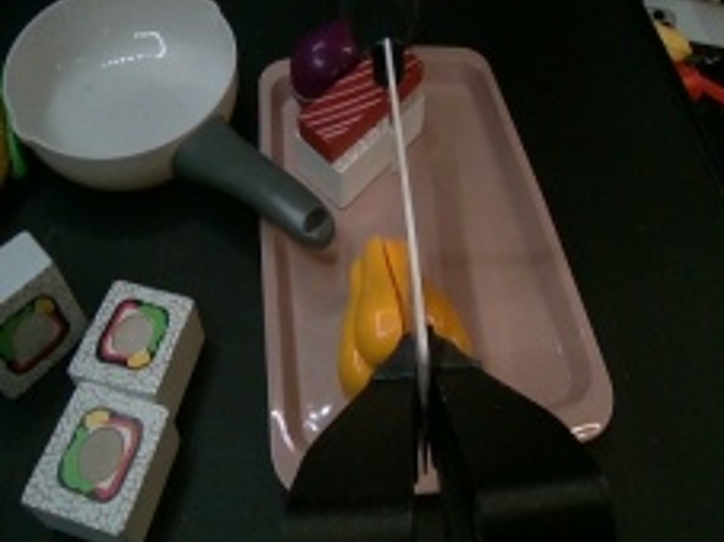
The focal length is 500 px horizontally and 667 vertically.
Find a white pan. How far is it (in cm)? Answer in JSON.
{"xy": [129, 84], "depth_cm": 30.9}
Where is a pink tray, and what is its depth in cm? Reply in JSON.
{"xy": [486, 234], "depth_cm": 28.2}
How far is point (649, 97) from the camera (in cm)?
35.6
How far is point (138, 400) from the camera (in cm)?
19.8
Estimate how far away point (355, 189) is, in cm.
28.5
